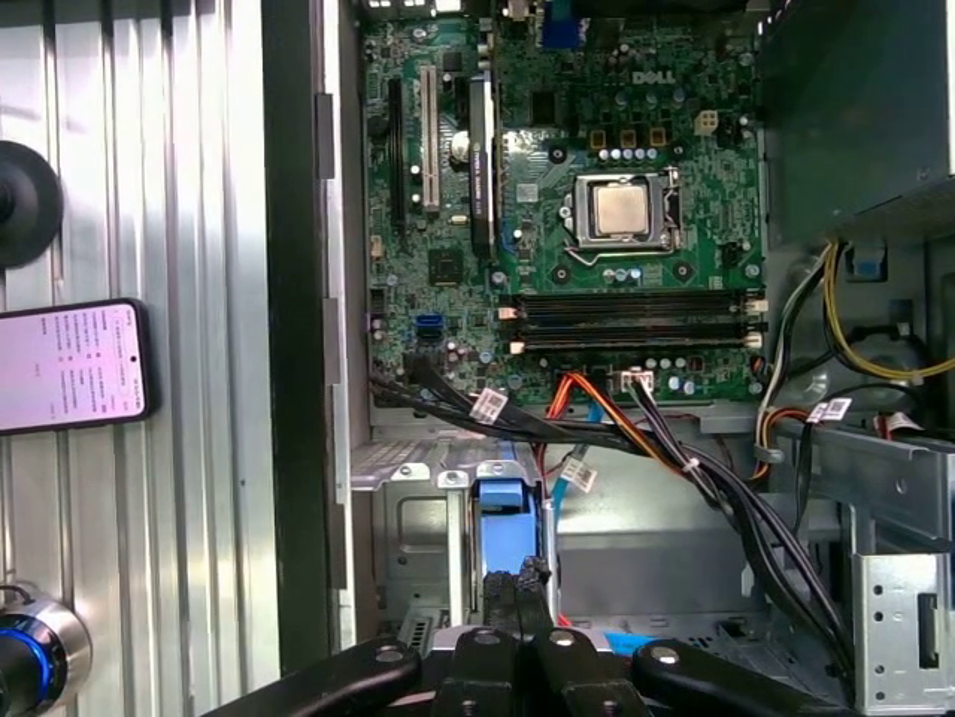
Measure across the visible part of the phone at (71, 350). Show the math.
Actual size ≈ 7.8 cm
Opposite edges: (67, 307), (78, 426)
Size in the image = √((78 − 67)² + (426 − 307)²) = 120 px
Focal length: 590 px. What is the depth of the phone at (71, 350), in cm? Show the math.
Distance from the camera = focal length × actual size / size in the image = 590 × 7.8 / 120 = 38.4 cm
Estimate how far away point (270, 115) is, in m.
0.21
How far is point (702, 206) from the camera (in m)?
0.37
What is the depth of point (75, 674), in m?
0.38
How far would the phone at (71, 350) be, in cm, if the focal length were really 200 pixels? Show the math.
Distance from the camera = focal length × actual size / size in the image = 200 × 7.8 / 120 = 13.0 cm
